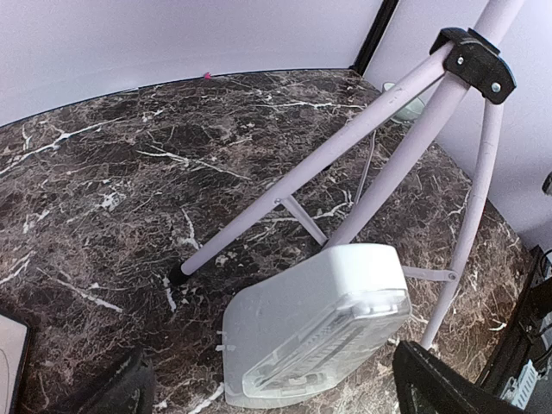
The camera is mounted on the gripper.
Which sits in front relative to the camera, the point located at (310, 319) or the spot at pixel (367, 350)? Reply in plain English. The point located at (310, 319) is the nearer one.
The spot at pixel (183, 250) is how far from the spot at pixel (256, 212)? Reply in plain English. It comes to 0.140 m.
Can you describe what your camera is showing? A white rounded plastic case sits near a pale tripod stand on a dark brown marbled surface, with light walls behind.
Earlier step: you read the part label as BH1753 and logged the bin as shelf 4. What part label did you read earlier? BH1753
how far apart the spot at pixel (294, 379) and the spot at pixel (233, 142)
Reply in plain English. The distance is about 0.354 m.
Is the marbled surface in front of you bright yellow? No, it's dark brown with white veins.
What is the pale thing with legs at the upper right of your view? A tripod stand
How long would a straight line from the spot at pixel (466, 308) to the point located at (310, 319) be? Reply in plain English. About 0.378 m apart.
